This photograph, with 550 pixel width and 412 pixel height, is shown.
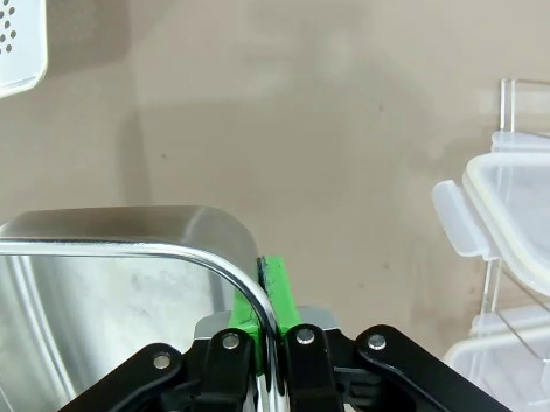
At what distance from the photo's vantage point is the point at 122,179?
12.91 inches

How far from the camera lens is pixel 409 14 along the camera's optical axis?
277 millimetres

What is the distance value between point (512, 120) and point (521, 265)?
0.523ft

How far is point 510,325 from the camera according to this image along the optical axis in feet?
1.083

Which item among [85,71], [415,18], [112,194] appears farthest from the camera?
[112,194]

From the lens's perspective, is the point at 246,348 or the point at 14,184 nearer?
the point at 246,348

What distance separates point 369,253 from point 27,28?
0.286m

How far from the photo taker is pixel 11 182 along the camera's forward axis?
33.7cm

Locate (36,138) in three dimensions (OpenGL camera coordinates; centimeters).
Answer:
(-20.4, 5.7, -32.3)

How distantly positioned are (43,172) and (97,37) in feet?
0.408

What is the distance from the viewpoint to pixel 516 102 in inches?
11.32

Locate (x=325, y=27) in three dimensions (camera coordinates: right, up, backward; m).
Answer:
(0.036, 0.128, -0.285)

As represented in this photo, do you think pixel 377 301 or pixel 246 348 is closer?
pixel 246 348

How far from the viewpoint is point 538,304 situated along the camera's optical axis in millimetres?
332

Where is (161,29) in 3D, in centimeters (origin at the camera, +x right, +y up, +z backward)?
(-8.5, 13.1, -29.2)

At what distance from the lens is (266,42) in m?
0.291

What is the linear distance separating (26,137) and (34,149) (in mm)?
14

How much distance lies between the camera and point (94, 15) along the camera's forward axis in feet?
0.956

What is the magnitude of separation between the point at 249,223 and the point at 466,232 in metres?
0.171

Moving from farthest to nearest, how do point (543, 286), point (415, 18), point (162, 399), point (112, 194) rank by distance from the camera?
point (112, 194) > point (415, 18) > point (543, 286) > point (162, 399)

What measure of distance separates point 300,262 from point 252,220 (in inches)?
2.02

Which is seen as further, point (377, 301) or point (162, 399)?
point (377, 301)

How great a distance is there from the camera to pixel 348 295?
34.4cm
